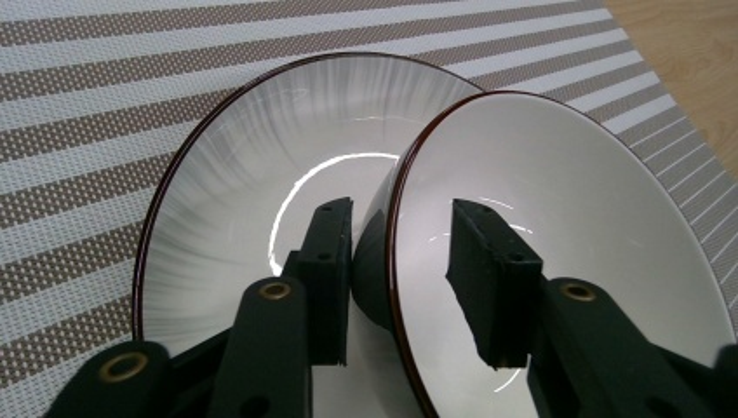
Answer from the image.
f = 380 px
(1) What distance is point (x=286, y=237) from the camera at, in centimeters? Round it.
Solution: 14 cm
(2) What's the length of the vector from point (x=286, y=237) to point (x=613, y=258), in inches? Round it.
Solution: 5 in
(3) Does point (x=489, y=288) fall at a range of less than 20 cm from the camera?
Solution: yes
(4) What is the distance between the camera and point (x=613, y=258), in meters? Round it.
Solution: 0.15 m
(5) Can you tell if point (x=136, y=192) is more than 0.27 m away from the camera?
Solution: no
